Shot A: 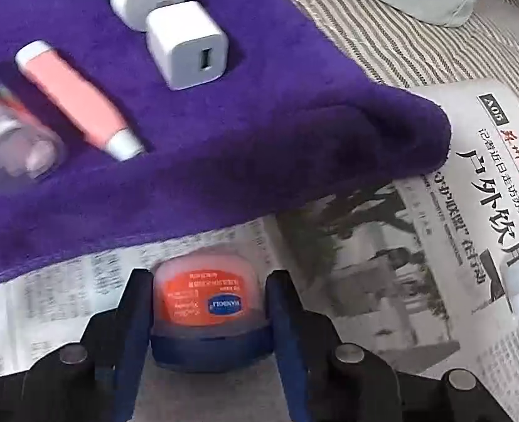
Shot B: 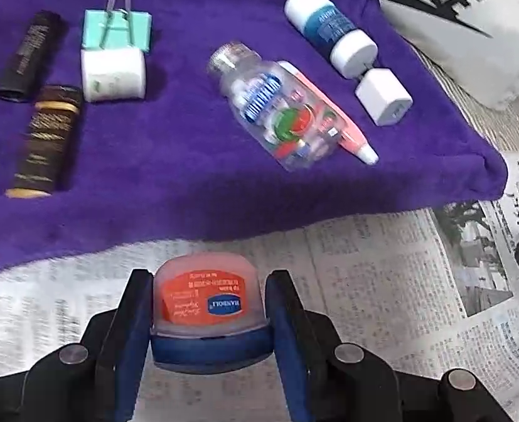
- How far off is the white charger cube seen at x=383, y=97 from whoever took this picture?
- 24.2 centimeters
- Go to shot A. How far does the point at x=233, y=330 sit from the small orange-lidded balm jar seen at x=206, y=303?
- 1.1 centimeters
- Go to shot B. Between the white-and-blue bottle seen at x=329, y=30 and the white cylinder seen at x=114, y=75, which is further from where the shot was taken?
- The white-and-blue bottle
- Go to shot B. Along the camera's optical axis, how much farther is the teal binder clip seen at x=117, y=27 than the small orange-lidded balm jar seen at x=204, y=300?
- 10.5 centimeters
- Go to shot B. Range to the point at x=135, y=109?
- 19.9 centimeters
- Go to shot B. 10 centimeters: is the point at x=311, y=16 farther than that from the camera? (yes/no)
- Yes
